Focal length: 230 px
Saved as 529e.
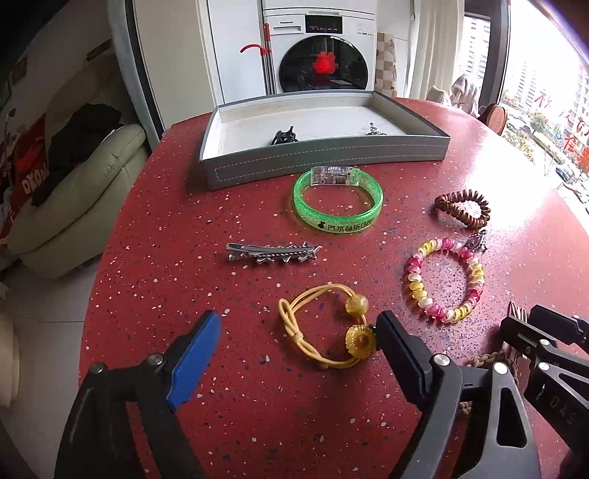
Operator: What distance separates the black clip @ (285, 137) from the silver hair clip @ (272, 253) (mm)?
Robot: 153
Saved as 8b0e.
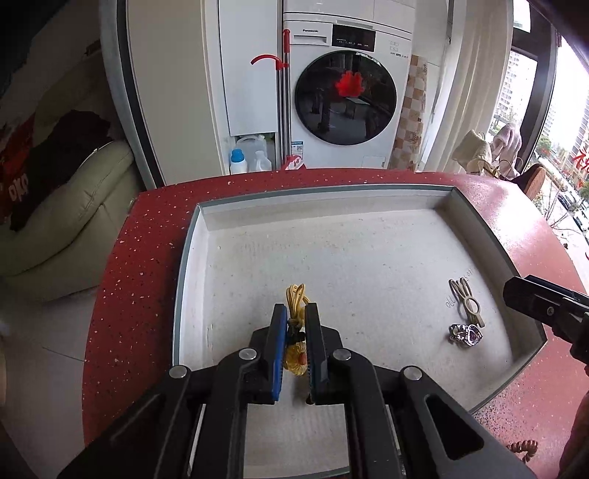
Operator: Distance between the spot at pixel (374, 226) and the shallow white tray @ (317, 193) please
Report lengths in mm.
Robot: 67
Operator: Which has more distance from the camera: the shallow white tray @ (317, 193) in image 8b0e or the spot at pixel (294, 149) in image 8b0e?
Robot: spot at pixel (294, 149) in image 8b0e
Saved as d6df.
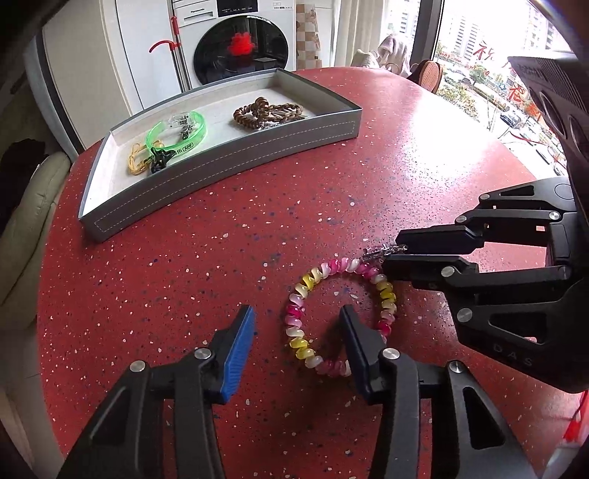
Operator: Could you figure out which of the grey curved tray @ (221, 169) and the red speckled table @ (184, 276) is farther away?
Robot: grey curved tray
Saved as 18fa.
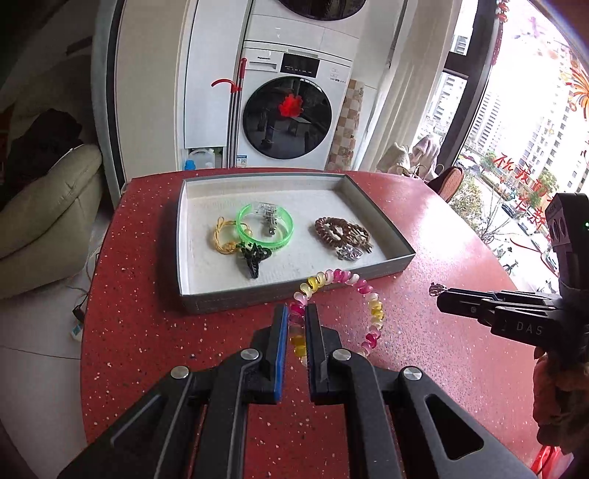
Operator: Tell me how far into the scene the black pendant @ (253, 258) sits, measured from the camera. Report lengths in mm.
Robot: 248
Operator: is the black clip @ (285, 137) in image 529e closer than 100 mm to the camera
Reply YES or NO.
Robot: NO.
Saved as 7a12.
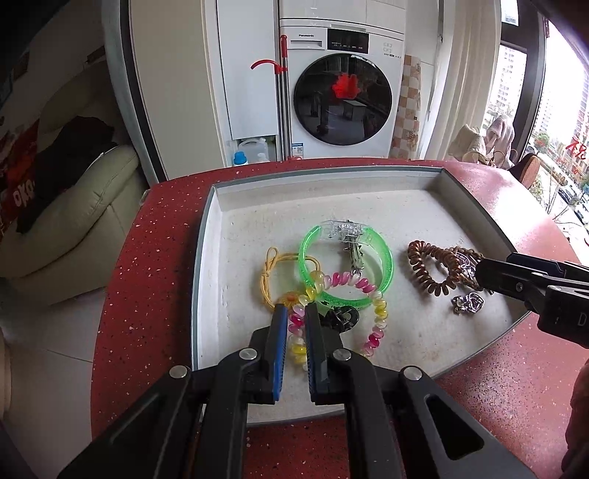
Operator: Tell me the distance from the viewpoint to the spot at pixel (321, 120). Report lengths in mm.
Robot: 961
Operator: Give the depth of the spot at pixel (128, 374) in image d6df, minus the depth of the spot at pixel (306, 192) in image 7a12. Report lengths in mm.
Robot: -182
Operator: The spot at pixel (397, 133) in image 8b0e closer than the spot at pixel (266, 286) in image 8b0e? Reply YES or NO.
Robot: NO.
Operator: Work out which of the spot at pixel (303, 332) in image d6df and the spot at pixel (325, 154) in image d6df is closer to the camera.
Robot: spot at pixel (303, 332) in image d6df
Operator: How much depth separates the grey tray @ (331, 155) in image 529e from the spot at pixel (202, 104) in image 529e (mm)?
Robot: 531
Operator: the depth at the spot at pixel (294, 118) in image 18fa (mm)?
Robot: 1080
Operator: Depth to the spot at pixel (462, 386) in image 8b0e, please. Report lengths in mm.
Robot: 116
